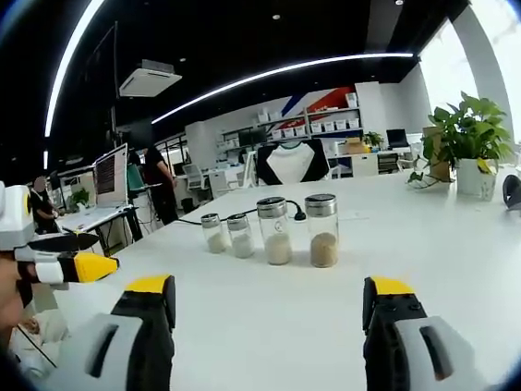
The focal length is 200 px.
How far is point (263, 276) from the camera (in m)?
0.33
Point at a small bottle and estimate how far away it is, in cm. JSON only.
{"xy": [239, 229], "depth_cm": 38.9}
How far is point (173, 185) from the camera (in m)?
2.12
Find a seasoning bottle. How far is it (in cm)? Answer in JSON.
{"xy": [272, 210], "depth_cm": 33.5}
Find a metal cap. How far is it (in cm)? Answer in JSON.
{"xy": [320, 205], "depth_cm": 29.9}
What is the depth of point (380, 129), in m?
4.18
